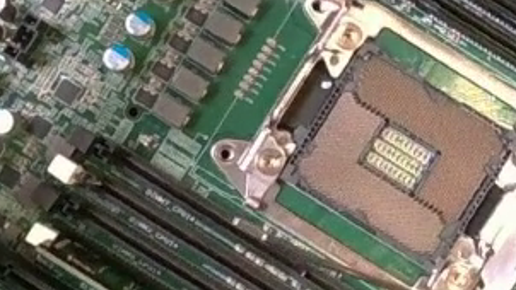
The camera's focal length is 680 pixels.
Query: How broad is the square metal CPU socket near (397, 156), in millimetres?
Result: Roughly 59 mm
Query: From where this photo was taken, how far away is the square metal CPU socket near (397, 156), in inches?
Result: Roughly 8.5 in
